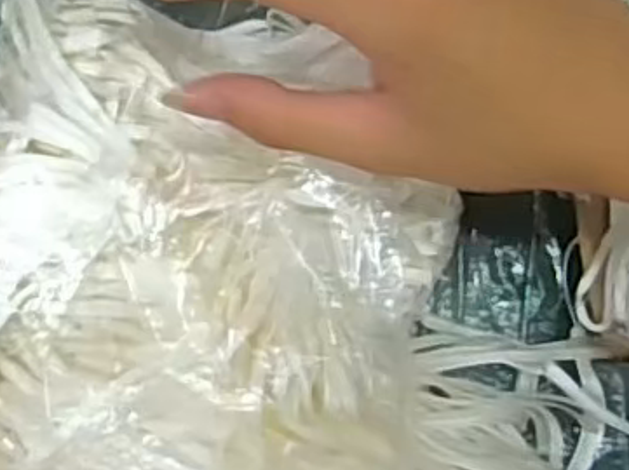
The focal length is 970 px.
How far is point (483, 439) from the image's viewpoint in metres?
0.381

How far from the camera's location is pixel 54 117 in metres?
0.348

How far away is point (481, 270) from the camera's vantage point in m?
0.411

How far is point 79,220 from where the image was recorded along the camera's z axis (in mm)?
341

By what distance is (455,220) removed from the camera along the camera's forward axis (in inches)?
15.46

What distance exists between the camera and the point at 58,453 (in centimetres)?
34.3

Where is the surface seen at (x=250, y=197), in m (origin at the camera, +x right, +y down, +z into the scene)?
(-0.022, -0.013, 0.331)

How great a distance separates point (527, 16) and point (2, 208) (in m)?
0.189

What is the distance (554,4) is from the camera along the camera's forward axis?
0.266 meters

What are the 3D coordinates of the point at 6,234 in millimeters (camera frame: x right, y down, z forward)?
(-108, 0, 338)

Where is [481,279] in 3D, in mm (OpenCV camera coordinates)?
(70, 19, 411)

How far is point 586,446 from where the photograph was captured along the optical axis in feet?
1.324

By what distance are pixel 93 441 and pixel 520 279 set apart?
185mm

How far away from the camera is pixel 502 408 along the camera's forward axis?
38.7cm
